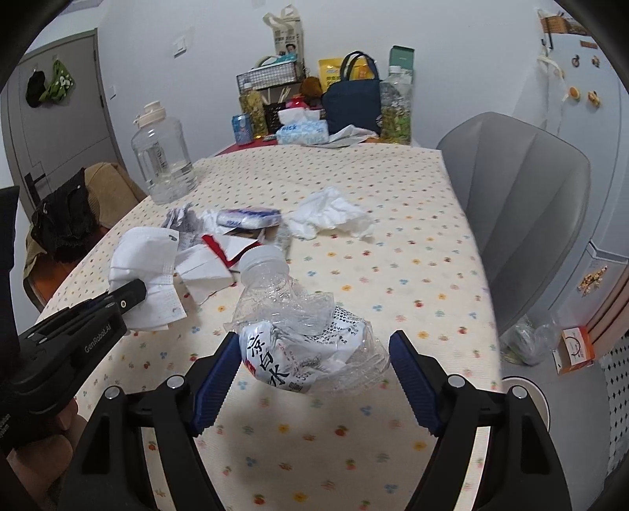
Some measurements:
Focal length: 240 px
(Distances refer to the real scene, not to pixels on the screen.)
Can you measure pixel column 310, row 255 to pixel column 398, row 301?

~10.5 cm

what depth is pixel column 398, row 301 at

Its depth is about 20.2 cm.

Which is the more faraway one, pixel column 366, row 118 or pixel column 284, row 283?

The more distant is pixel column 366, row 118.

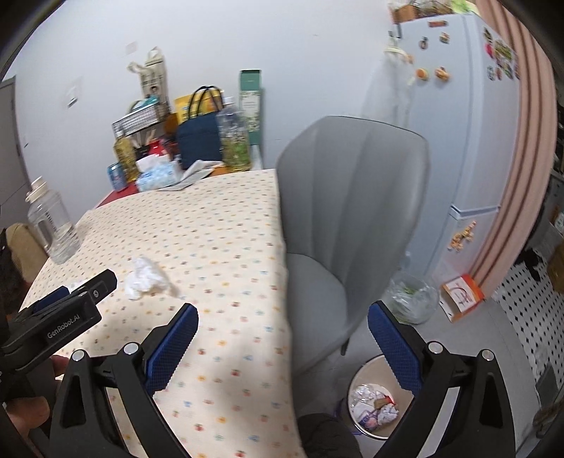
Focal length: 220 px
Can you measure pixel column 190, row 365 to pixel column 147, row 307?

~11.6 cm

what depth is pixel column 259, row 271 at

Its depth is about 29.8 cm.

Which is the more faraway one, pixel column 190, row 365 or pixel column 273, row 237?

The more distant is pixel column 273, row 237.

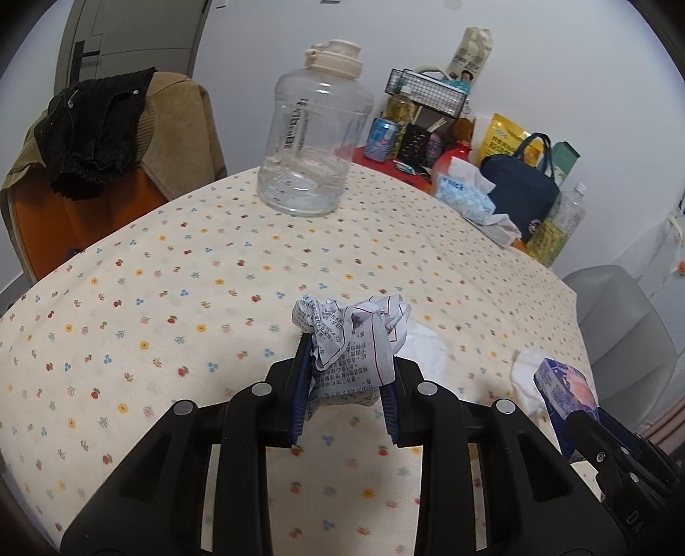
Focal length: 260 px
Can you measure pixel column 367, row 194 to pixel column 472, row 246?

~20.6 cm

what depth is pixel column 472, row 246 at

Its depth is about 42.2 cm.

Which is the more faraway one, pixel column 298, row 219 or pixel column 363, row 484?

The more distant is pixel column 298, row 219.

